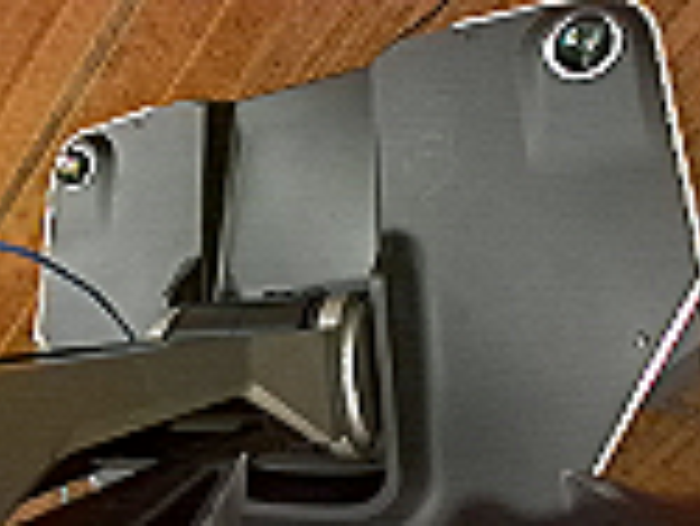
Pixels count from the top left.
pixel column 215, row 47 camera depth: 0.834m.
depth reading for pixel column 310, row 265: 0.481m.
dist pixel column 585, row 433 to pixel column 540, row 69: 0.283m.
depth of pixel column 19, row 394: 0.155m.
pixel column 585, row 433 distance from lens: 0.365m.
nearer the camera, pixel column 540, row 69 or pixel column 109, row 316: Pixel column 540, row 69.
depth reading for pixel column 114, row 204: 0.554m.
